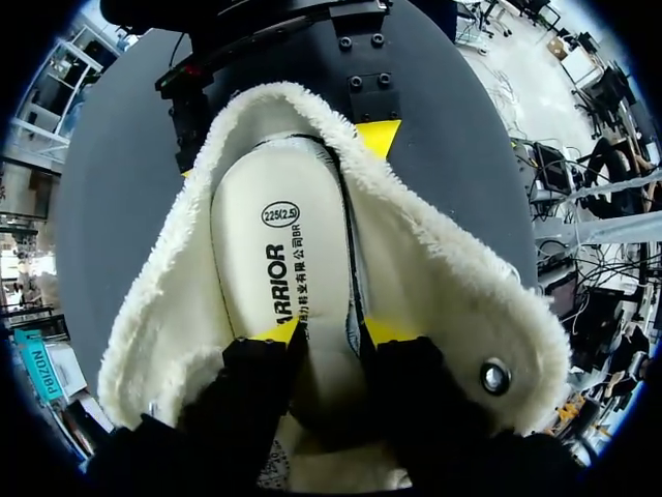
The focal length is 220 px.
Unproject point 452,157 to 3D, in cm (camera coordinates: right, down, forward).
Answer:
(7.4, -5.3, 11.4)

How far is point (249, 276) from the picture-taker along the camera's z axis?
0.286 feet

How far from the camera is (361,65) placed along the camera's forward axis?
11.7 centimetres

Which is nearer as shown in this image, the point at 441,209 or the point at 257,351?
the point at 257,351

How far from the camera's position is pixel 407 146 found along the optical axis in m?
0.115

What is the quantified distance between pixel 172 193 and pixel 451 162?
0.189 metres

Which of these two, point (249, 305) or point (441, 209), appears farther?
point (441, 209)

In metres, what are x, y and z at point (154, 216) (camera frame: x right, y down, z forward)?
(-0.134, -0.020, 0.123)

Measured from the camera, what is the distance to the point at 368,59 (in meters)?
0.117

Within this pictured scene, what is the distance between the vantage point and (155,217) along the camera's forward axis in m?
0.123

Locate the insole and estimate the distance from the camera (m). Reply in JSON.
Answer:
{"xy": [279, 249], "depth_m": 0.088}

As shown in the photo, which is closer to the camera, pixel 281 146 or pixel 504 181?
pixel 281 146

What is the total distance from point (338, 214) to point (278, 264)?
32 mm

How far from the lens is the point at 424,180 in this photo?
0.115 metres

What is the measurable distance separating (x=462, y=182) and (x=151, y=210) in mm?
219

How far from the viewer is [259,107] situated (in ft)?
0.263

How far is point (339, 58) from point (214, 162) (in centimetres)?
12.4

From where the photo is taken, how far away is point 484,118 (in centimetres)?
11.3
